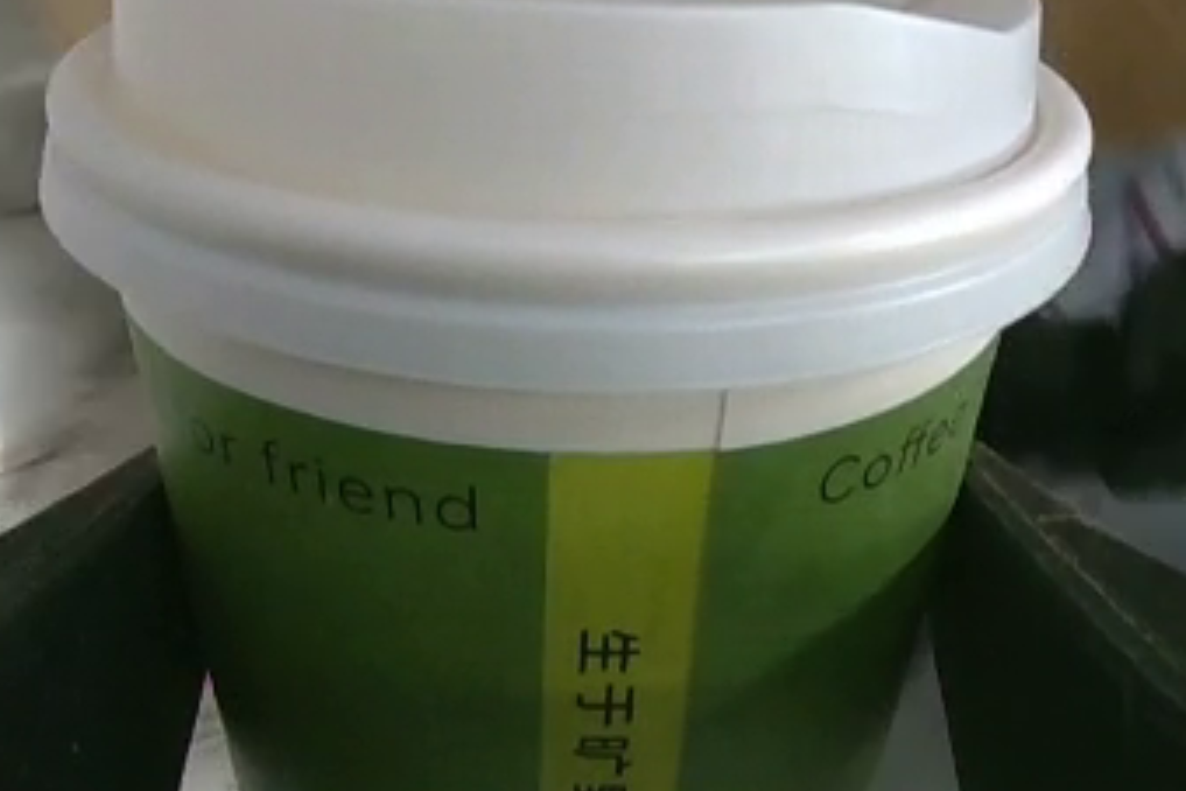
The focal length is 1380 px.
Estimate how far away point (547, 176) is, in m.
0.09
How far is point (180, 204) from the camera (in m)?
0.09
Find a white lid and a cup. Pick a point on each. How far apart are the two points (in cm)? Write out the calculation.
White lid: pixel (474, 138), depth ≈ 8.4 cm
Cup: pixel (568, 250), depth ≈ 8.3 cm
Offset across the image ≈ 0.9 cm
Depth offset = 8.4 − 8.3 = 0.1 cm
Straight-line distance = √(offset across the image² + depth offset²) = √(0.9² + 0.1²) = 0.9 cm
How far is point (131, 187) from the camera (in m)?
0.09
